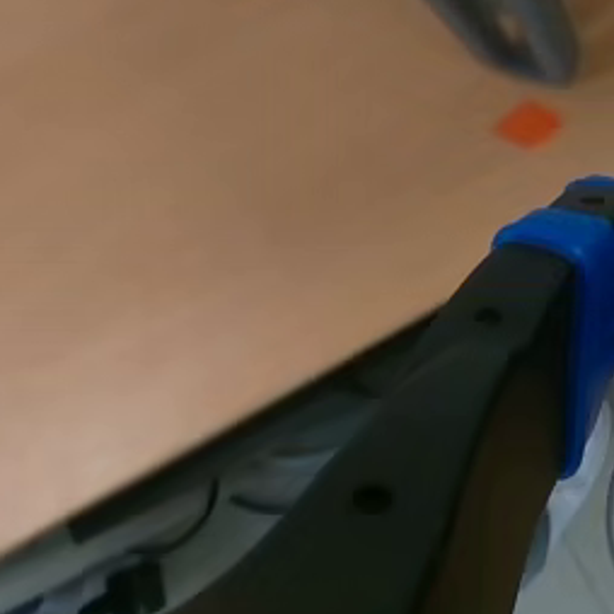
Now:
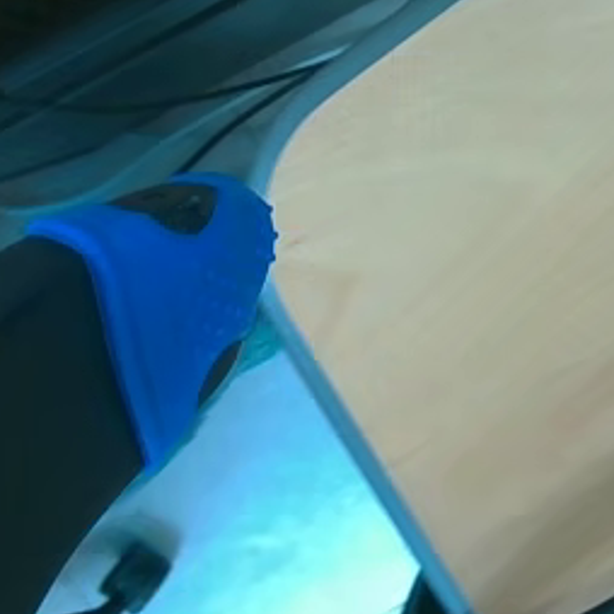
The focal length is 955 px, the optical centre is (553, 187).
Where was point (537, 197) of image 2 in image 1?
out of view
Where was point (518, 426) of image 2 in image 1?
out of view
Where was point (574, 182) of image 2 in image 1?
out of view
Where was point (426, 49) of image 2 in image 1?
out of view
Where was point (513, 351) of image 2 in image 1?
out of view
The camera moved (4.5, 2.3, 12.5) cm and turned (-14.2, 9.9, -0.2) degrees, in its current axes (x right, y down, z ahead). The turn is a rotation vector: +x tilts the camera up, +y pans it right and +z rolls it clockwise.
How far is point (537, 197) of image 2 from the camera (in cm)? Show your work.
Same point in image 1: out of view, so can't triangulate
Depth by eye ≈ 28.3 cm
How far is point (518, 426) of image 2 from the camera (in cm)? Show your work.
Same point in image 1: out of view, so can't triangulate
Depth by eye ≈ 29.5 cm
